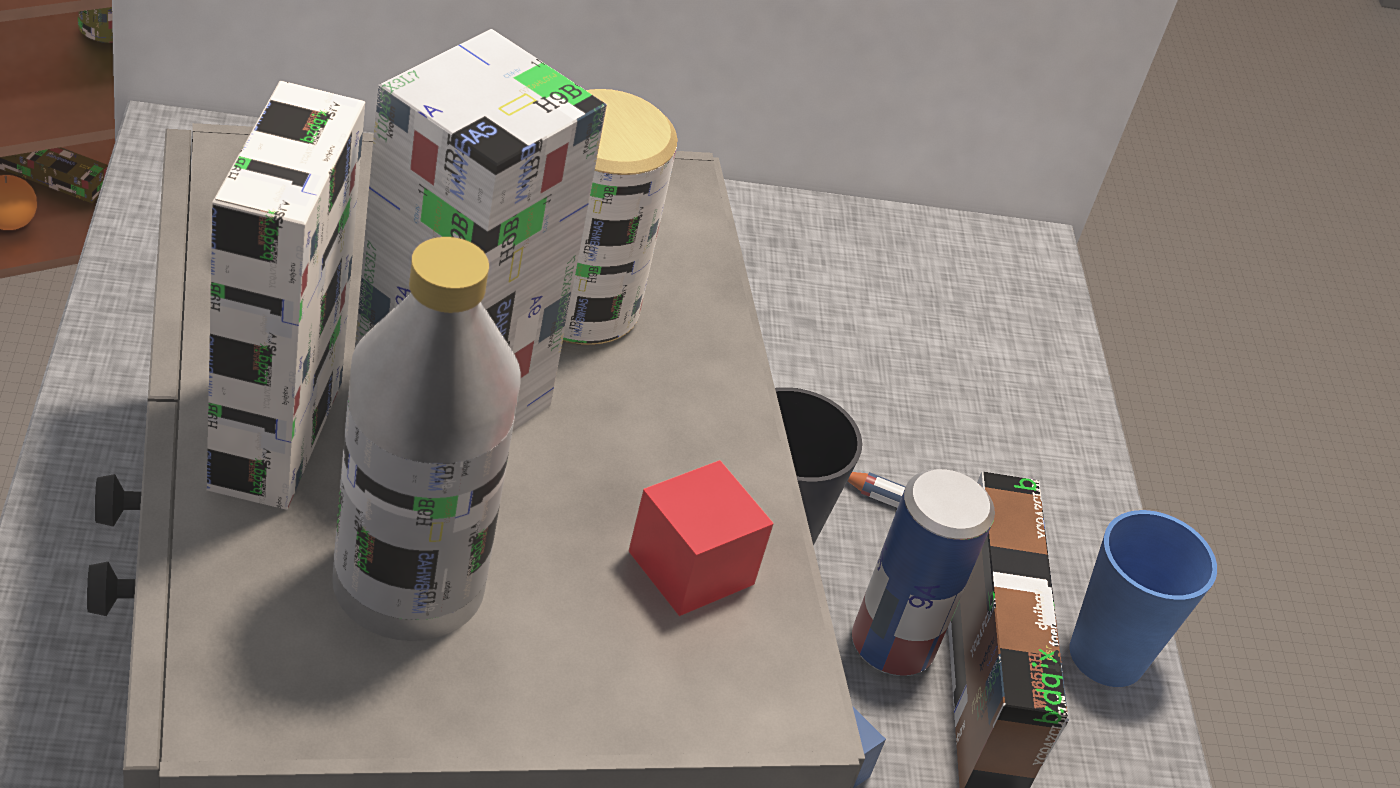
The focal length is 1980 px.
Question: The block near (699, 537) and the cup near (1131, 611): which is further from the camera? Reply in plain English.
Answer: The cup is further.

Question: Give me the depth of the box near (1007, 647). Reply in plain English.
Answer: It's roughly 4 ft from the lens.

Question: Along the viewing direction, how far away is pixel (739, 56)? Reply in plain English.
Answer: It's 5 ft away.

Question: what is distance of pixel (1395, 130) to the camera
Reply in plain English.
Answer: Close to 11 ft.

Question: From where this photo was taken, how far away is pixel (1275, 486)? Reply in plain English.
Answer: It's roughly 9 ft from the lens.

